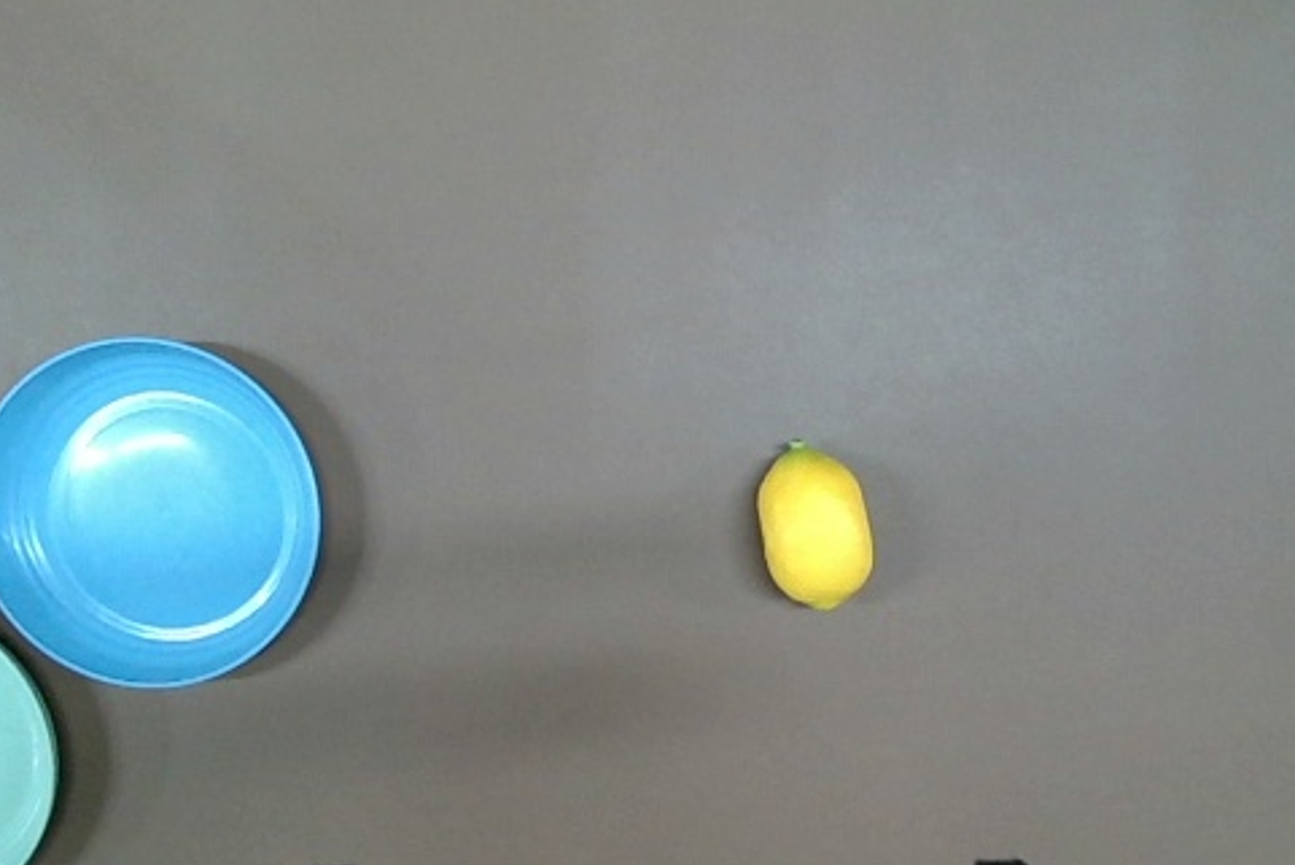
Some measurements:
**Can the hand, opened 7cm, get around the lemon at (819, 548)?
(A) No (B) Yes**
(B) Yes

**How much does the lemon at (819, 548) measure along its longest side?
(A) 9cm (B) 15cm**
(A) 9cm

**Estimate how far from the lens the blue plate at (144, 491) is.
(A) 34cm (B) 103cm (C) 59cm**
(C) 59cm

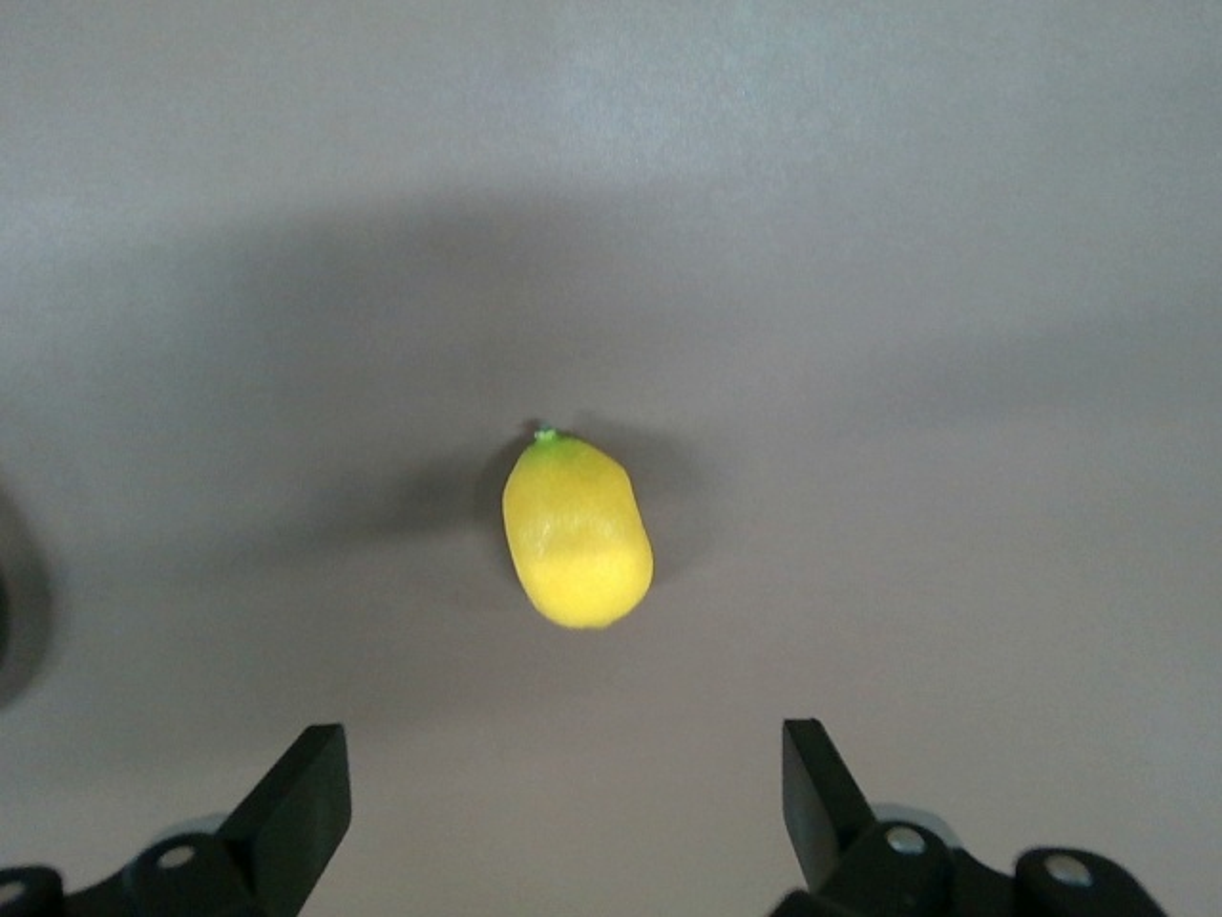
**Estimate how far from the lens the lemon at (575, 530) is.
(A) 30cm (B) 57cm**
(A) 30cm

